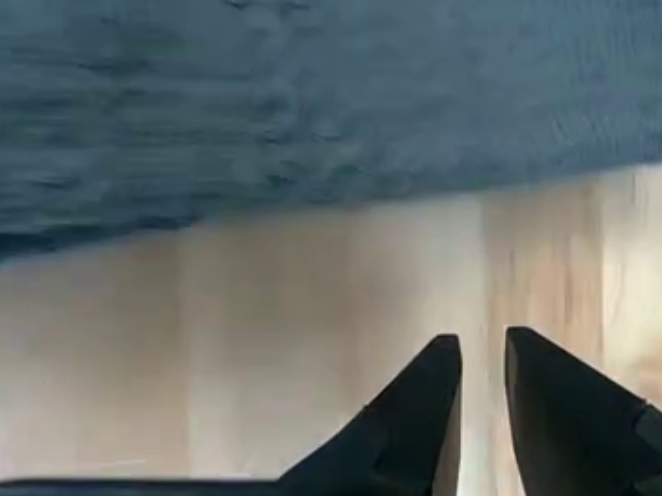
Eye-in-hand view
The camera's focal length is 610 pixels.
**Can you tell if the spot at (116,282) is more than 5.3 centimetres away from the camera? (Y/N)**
Y

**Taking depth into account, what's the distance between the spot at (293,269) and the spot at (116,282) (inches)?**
1.2

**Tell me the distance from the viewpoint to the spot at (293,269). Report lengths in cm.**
11.9

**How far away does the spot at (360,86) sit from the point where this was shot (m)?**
0.118

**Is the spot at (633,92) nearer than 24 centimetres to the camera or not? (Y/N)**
Y

